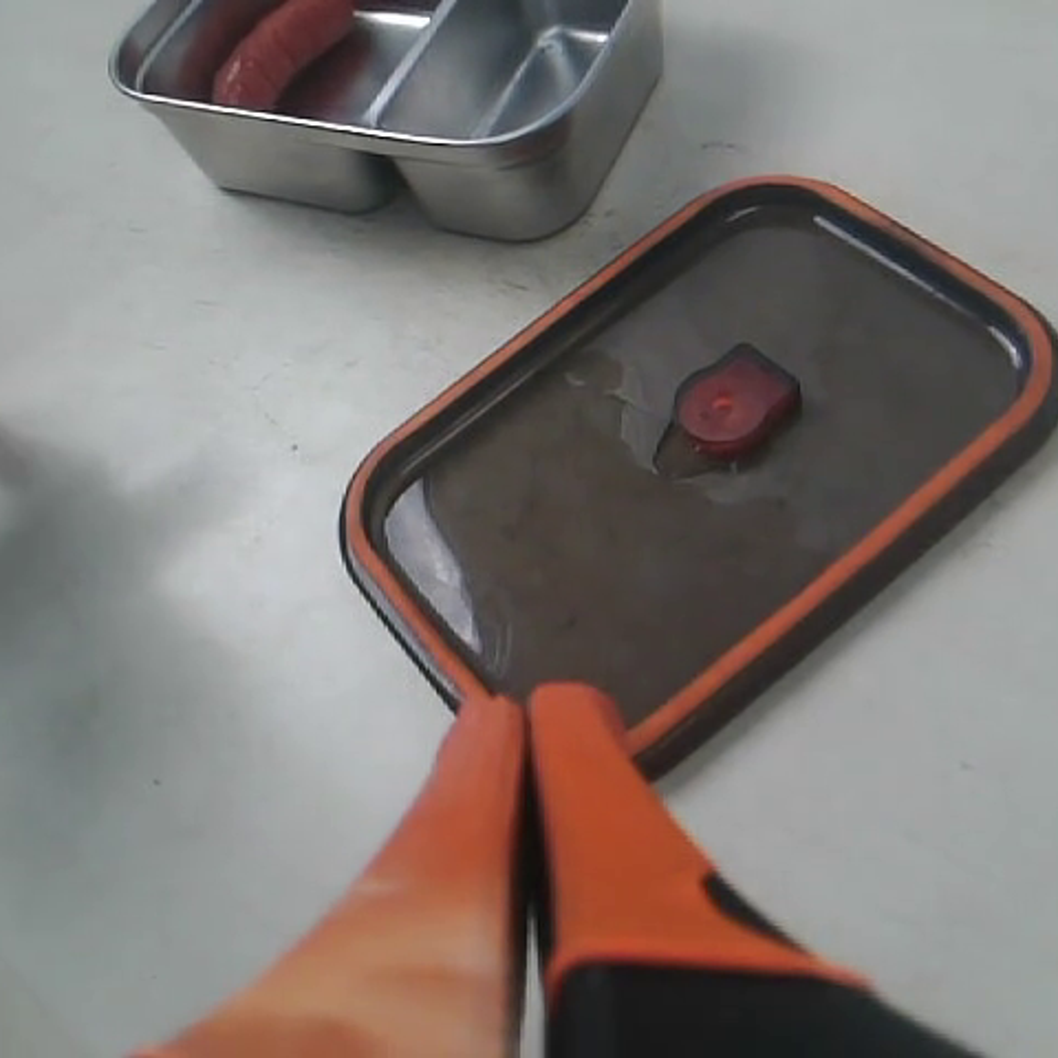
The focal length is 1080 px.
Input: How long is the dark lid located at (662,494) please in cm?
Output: 21.6 centimeters.
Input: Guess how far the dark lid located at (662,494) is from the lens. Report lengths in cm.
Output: 35.5 centimeters.
